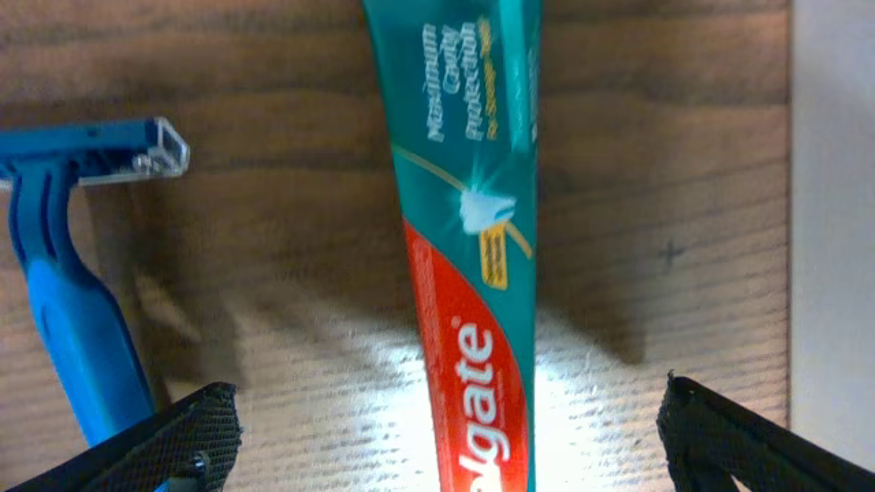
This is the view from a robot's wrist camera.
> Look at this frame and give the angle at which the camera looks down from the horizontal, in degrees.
76
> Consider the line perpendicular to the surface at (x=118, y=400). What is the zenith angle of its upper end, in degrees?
64
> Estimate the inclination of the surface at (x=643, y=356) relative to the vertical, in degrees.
90
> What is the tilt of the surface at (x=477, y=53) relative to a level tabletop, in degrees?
8
